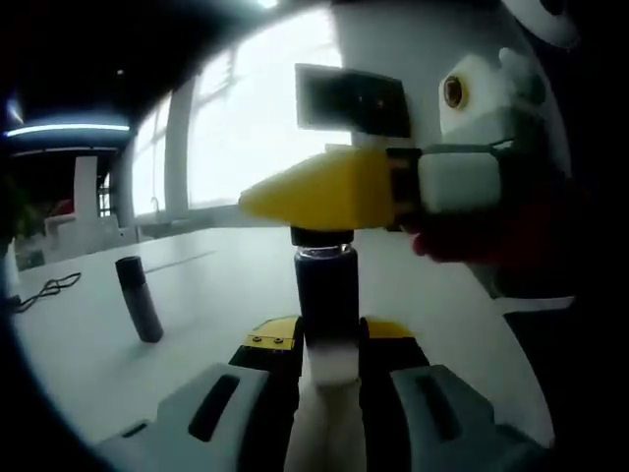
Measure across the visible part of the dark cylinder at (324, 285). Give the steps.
Real size ~ 2.7 cm
Edge pixels: (298, 288), (356, 282)
Size in the image = sqrt((356 - 298)**2 + (288 - 282)**2) = 58 px
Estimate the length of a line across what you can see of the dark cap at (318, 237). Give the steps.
Real size ~ 2.7 cm
Edge pixels: (291, 236), (352, 240)
Size in the image = sqrt((352 - 291)**2 + (240 - 236)**2) = 61 px
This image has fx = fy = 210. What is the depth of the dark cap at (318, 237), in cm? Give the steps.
Depth = focal length * real size / size in the image = 210 * 2.7 / 61 = 9.3 cm
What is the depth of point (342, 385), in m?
0.102
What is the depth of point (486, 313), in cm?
14.6
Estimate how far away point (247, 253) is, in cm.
50.9
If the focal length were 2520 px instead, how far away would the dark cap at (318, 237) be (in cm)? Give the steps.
Depth = focal length * real size / size in the image = 2520 * 2.7 / 61 = 111.5 cm
